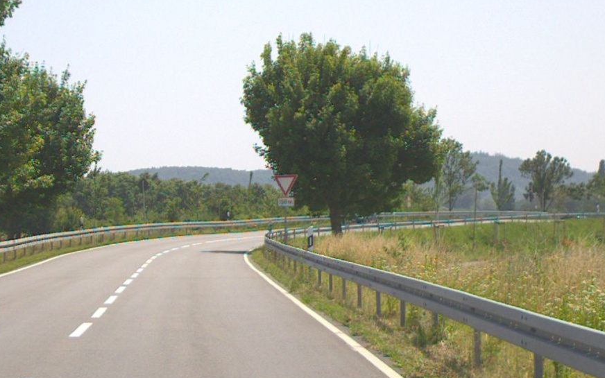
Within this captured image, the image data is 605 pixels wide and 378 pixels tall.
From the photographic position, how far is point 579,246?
3295 cm

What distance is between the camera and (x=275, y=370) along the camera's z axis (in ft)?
74.6

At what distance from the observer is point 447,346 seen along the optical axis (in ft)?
84.8

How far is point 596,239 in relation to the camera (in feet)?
109

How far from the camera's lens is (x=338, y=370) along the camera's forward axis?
899 inches
